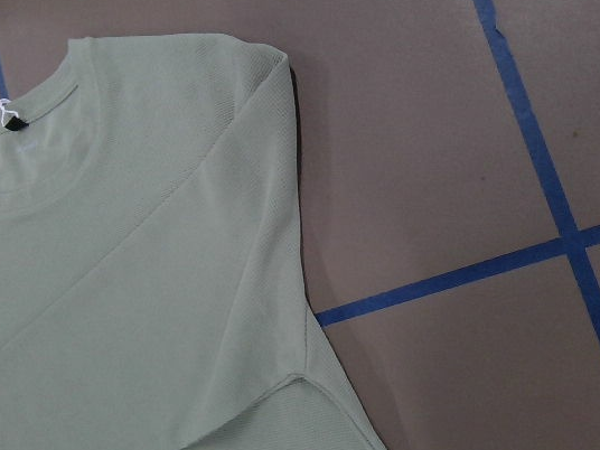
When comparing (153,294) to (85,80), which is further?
(85,80)

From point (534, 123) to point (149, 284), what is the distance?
297mm

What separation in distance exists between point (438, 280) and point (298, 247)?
96mm

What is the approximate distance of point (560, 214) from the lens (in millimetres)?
289

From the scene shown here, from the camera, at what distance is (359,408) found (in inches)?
13.13

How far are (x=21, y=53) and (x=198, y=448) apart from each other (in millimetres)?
374

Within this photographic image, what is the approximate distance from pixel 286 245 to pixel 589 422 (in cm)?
21.0

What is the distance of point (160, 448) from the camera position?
400 millimetres

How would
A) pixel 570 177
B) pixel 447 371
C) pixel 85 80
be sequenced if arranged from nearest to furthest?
pixel 570 177, pixel 447 371, pixel 85 80

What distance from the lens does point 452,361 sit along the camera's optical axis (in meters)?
0.313

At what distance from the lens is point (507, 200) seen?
0.301 m

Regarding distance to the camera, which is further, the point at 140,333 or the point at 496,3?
the point at 140,333

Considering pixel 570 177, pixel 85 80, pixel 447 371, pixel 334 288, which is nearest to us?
pixel 570 177

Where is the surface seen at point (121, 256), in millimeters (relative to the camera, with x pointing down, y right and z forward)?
(26, -143, 422)

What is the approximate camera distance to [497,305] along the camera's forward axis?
303mm

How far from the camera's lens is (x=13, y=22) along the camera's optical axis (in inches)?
18.85

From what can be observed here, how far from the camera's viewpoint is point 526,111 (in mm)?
297

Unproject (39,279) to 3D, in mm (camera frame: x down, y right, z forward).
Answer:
(47, -227, 461)

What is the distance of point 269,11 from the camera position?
37.0cm

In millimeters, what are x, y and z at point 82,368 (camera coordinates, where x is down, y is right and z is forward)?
(120, -181, 438)

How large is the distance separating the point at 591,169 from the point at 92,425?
416mm

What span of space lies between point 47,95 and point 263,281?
268 mm

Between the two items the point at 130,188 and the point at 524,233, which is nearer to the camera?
the point at 524,233
